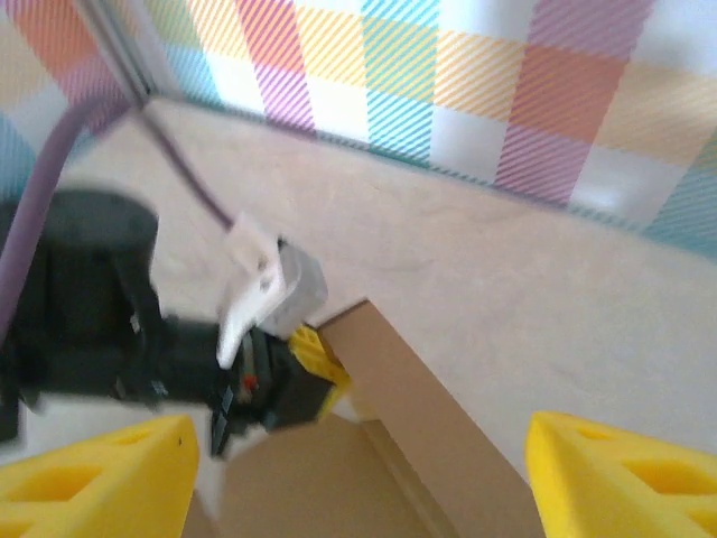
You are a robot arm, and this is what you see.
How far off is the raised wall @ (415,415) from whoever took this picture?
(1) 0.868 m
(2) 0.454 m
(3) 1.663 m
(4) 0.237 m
4

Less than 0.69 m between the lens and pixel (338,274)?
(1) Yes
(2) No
1

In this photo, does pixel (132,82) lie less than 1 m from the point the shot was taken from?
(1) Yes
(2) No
1

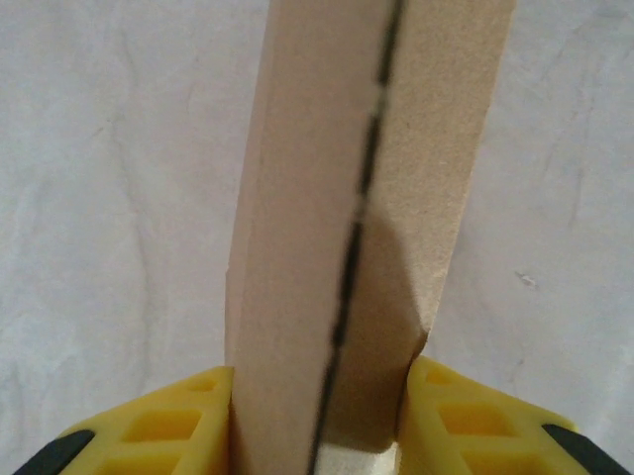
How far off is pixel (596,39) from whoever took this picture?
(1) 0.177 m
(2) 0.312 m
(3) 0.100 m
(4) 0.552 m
1

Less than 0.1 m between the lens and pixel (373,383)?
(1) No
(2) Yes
2

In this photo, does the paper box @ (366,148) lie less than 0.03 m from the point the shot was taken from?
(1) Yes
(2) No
2

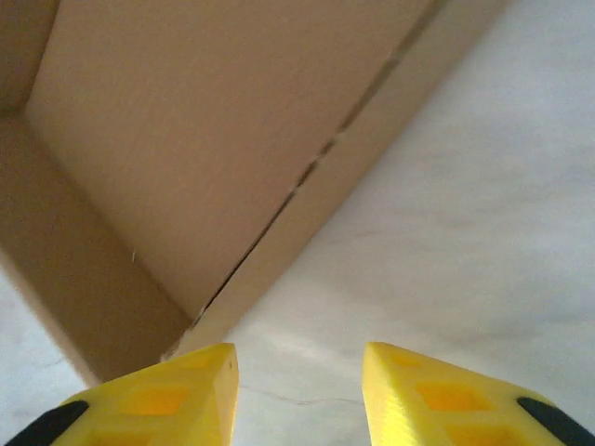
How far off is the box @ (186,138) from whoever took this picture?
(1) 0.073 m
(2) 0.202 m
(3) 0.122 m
3

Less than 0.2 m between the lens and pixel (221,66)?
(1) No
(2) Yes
2

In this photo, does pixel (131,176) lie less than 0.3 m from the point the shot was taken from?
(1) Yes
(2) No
1

